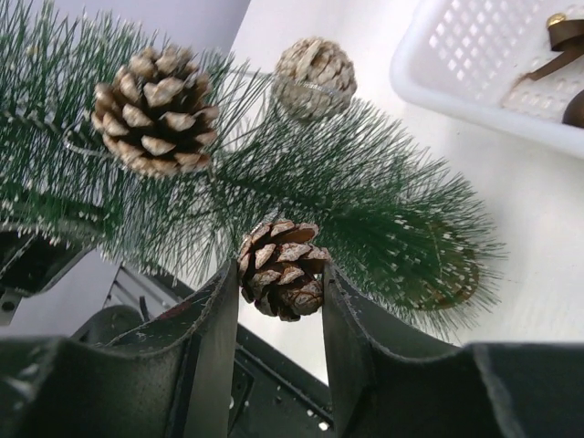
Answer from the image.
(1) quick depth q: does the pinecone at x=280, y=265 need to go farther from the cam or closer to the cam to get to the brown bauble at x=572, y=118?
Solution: farther
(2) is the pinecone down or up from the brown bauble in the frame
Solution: down
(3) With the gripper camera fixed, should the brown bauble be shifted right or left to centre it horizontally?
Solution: left
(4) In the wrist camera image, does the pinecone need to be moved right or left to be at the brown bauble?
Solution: right
